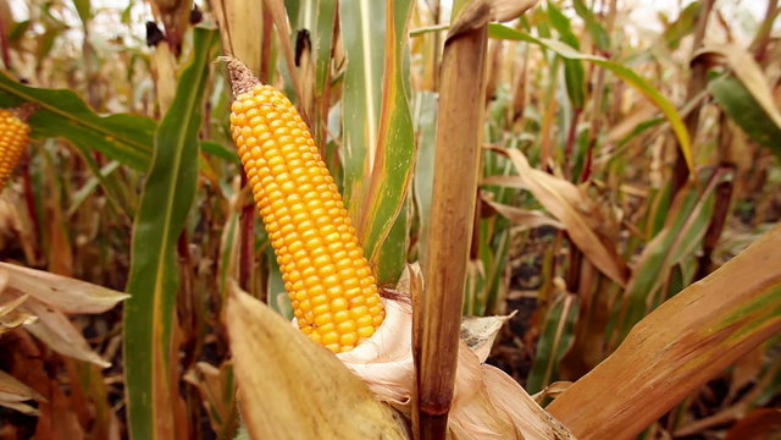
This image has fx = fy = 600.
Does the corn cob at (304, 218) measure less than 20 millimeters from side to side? No.
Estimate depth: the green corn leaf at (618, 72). 517 millimeters.
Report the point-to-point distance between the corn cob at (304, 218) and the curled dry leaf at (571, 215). 380 millimeters.
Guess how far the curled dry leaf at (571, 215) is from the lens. 648 millimeters.
